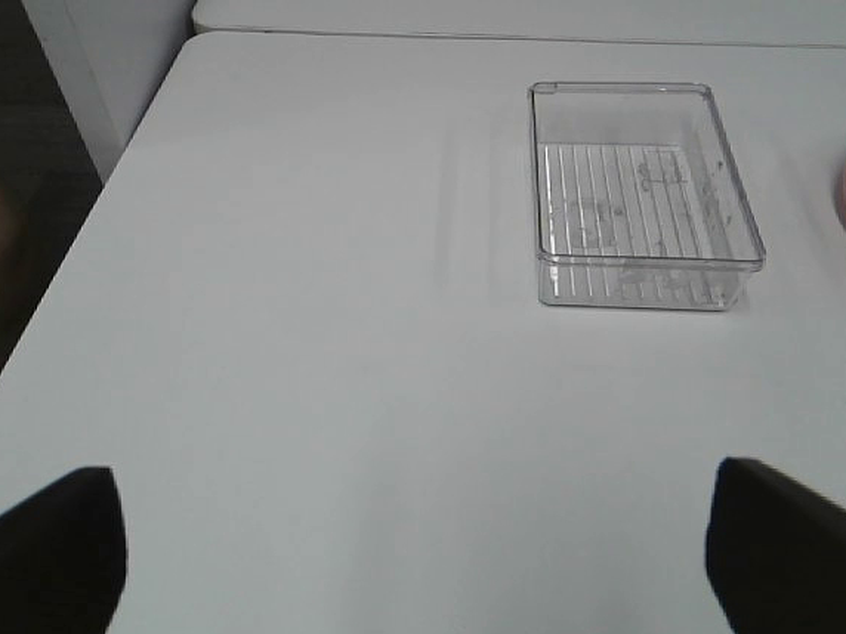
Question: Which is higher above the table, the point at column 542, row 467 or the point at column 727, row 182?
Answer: The point at column 727, row 182 is higher.

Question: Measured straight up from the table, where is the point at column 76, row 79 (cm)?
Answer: Its height is 5.5 cm.

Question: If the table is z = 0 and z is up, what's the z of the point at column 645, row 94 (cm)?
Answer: Its height is 3.9 cm.

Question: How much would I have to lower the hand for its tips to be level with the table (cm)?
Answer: The drop is 24.5 cm.

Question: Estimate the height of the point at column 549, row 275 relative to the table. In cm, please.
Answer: Its height is 2.0 cm.

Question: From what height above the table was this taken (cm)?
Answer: It's 35.7 cm up.

